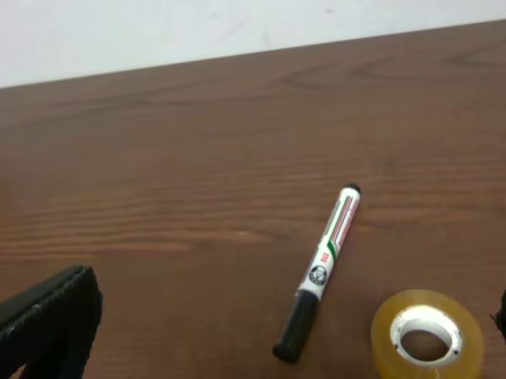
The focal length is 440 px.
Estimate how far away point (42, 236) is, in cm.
35.6
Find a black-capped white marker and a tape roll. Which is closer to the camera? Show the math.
Black-capped white marker: at (309, 293), depth ≈ 25.8 cm
Tape roll: at (419, 311), depth ≈ 23.2 cm
Depths: 23.2 < 25.8
Closer: tape roll
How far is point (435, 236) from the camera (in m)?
0.30
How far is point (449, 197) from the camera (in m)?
0.33
